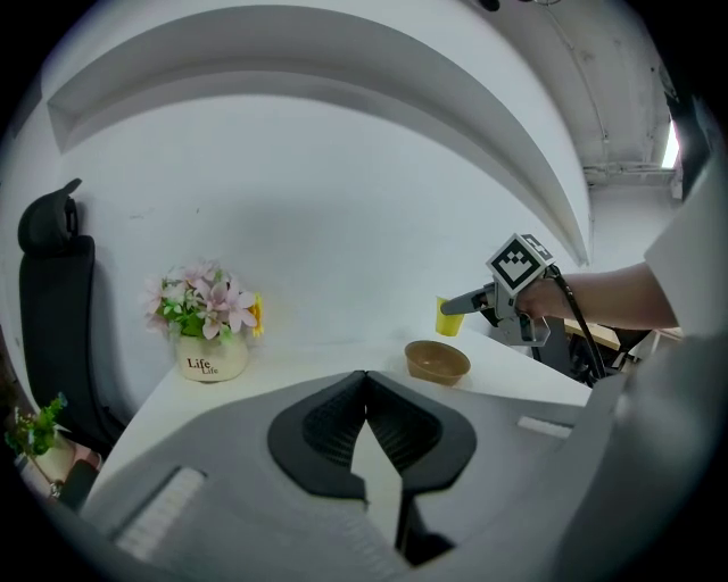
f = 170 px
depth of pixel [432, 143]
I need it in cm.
About 36.6 cm from the camera.

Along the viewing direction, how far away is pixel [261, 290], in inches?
Its depth is about 12.1 in.

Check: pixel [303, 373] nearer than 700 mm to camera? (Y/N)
Y

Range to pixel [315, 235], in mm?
That's 325 mm.

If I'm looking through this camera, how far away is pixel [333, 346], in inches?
Approximately 14.9 in.

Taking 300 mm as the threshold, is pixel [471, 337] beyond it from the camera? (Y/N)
Y

